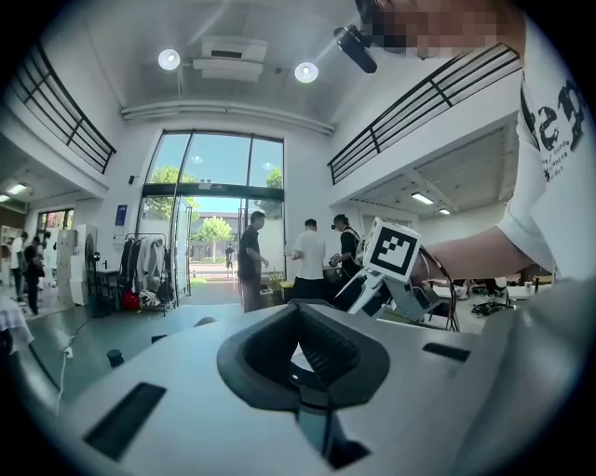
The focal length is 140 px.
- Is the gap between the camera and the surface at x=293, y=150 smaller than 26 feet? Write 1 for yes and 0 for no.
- 1
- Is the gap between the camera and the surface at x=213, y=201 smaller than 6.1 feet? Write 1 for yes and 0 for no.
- 0
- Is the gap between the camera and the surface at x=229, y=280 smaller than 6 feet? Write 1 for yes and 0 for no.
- 0
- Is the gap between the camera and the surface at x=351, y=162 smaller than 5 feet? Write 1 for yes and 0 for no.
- 0
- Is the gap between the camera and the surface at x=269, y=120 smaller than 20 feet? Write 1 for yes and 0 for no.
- 1
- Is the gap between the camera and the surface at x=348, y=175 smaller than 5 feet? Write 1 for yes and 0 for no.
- 0
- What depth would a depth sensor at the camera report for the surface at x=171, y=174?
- roughly 9.6 feet
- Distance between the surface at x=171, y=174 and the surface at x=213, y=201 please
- roughly 4.9 feet
